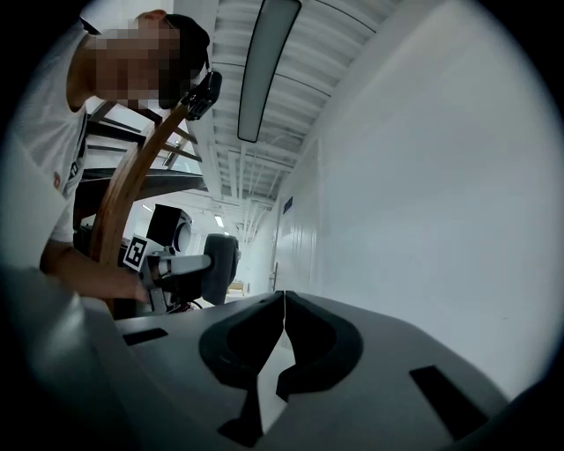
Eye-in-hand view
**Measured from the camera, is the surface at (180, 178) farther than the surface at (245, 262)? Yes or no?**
no

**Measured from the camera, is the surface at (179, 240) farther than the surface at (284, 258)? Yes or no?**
yes

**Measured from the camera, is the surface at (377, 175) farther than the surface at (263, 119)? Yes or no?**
no

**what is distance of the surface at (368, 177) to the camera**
approx. 0.47 metres

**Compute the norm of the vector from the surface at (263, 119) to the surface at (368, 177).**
approx. 1.38 metres

